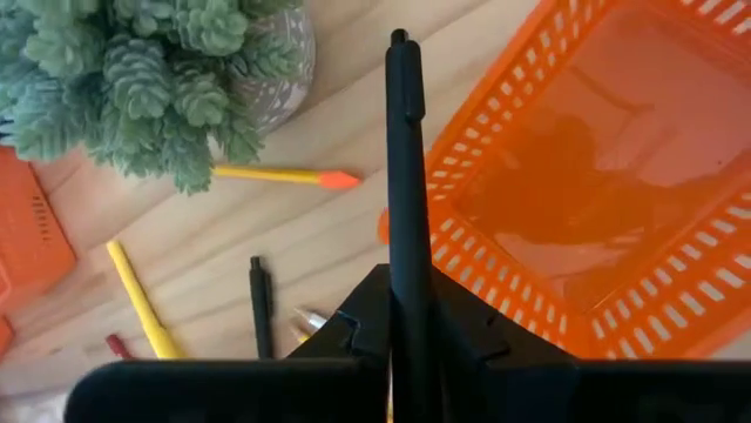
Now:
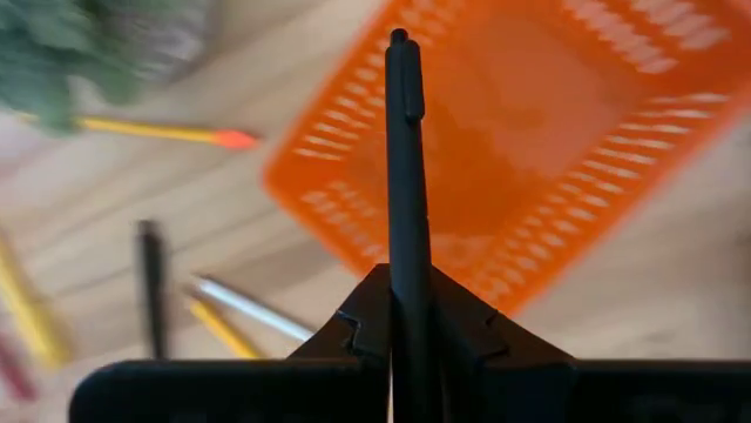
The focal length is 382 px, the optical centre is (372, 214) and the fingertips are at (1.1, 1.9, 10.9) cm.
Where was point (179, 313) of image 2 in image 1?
[288, 343]
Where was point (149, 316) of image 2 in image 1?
[264, 344]
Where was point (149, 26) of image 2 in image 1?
[267, 87]
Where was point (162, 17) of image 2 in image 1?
[276, 77]
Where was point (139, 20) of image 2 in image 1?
[258, 84]
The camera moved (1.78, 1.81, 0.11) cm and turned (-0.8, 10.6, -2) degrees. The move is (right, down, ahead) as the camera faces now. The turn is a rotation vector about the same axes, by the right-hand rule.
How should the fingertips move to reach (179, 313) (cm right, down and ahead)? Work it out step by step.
Same point in image 1: (288, 343)
Lens distortion: small
Without the rotation = (288, 343) rotated by (0.8, -10.6, 2) degrees = (206, 340)
Parallax in x = 206 − 179 = 27 px
Pixels from centre = 206 − 372 = -166 px
Depth = (focal length × move right − pixels from centre × move ahead) ÷ parallax = (382 × 1.78 − (-166) × 0.11) ÷ 27 = (679.96 − (-18.26)) ÷ 27 = 698.22 ÷ 27 = 25.9 cm
Right of the camera = (x − centre x) × depth ÷ focal length = (179 − 372) × 25.9 ÷ 382 = -13.1 cm
Down from the camera = (y − centre y) × depth ÷ focal length = (313 − 214) × 25.9 ÷ 382 = 6.7 cm
Offset = (right, down, depth) − fingertips = (-13.1, 6.7, 25.9) − (1.1, 1.9, 10.9) = (-14.2, 4.8, 15.0) cm
Between the fingers? no
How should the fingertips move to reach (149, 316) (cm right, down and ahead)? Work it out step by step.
Same point in image 1: (264, 344)
Lens distortion: small
Without the rotation = (264, 344) rotated by (0.8, -10.6, 2) degrees = (178, 342)
Parallax in x = 178 − 149 = 29 px
Pixels from centre = 178 − 372 = -194 px
Depth = (focal length × move right − pixels from centre × move ahead) ÷ parallax = (382 × 1.78 − (-194) × 0.11) ÷ 29 = (679.96 − (-21.34)) ÷ 29 = 701.3 ÷ 29 = 24.2 cm
Right of the camera ≈ -14.2 cm
Down from the camera ≈ 6.6 cm
Offset = (right, down, depth) − fingertips = (-14.2, 6.6, 24.2) − (1.1, 1.9, 10.9) = (-15.3, 4.7, 13.3) cm
Between the fingers? no
